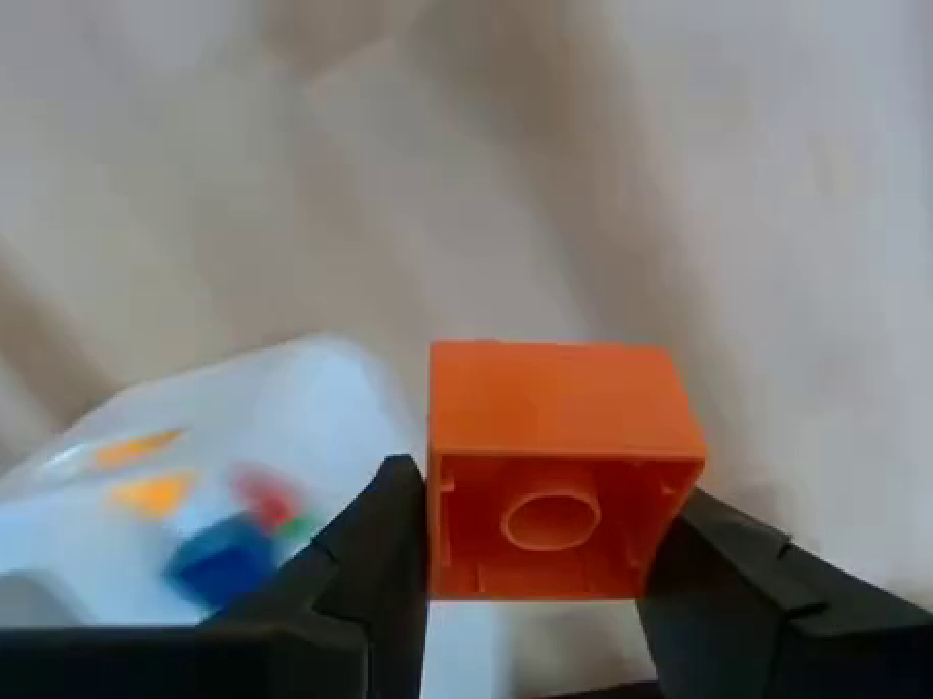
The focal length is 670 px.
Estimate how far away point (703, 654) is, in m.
0.075
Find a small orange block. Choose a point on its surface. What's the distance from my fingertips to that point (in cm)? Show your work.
Where the fingertips would meet: pixel (536, 489), depth ≈ 10.9 cm
Small orange block: pixel (566, 445), depth ≈ 7.7 cm
Ahead = object depth − fingertip depth = 7.7 − 10.9 = -3.2 cm
Right of the fingertips ≈ 0.0 cm
Down from the fingertips ≈ -1.1 cm
Distance = √(ahead² + right² + down²) = √((-3.2)² + 0.0² + (-1.1)²) = 3.4 cm
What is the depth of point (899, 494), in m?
0.248
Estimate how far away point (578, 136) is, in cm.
19.6
